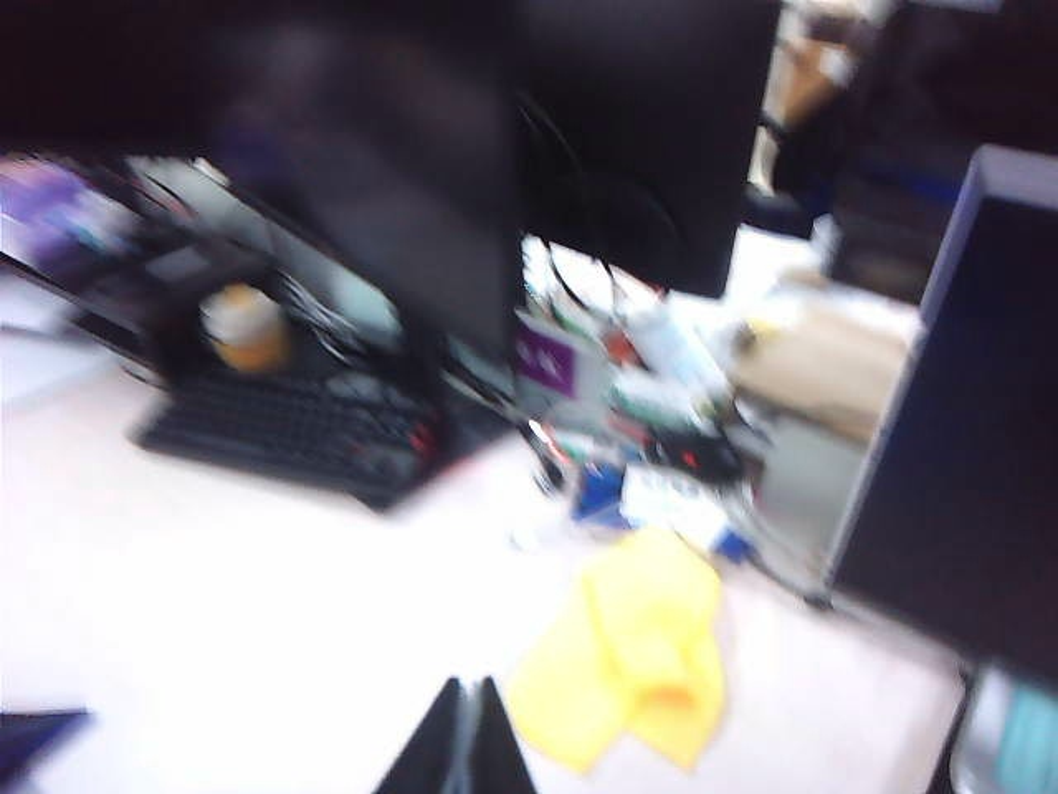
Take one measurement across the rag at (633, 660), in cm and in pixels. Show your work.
Physical span ≈ 16.9 cm
Edges: (561, 612), (719, 718)
Span in pixels = sqrt((719 - 561)^2 + (718 - 612)^2) = 190 px
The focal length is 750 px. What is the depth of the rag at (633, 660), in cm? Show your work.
Depth = focal length * physical span / span in pixels = 750 * 16.9 / 190 = 66.7 cm
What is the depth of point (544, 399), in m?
0.904
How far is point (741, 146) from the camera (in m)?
0.679
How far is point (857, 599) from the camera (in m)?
0.527
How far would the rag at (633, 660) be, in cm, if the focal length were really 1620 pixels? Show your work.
Depth = focal length * physical span / span in pixels = 1620 * 16.9 / 190 = 144.1 cm
